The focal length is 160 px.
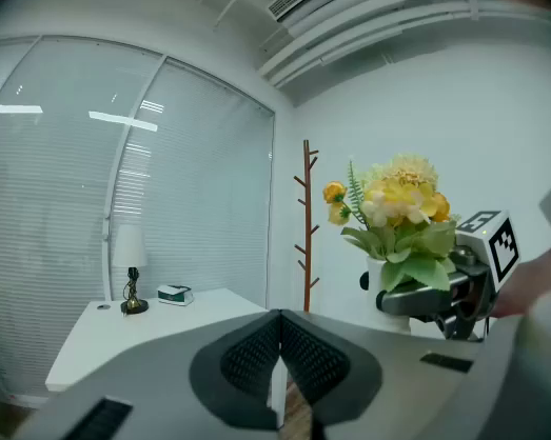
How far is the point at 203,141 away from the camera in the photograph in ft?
3.158

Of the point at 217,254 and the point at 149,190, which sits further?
the point at 217,254

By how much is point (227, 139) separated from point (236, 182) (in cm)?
33.3

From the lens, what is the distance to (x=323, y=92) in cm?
134.3

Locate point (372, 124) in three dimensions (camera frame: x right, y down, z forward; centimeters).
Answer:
(73.2, -73.9, 101.2)

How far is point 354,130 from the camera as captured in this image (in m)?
1.109

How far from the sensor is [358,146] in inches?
42.29

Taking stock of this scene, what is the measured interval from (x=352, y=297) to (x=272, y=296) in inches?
25.16

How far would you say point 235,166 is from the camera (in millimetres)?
1120

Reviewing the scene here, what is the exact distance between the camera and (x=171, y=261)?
0.790 metres

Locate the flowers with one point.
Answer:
(402,208)

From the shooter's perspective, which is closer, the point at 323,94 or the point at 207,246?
the point at 207,246

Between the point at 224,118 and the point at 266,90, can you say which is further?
the point at 266,90

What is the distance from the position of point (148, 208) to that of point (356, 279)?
136.1 cm

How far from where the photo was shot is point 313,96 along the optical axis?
1.427 meters

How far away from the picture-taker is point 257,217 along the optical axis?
48.32 inches

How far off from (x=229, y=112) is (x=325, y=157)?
85.0 centimetres

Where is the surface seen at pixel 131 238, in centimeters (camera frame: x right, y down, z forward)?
(-60.1, 6.8, 52.7)
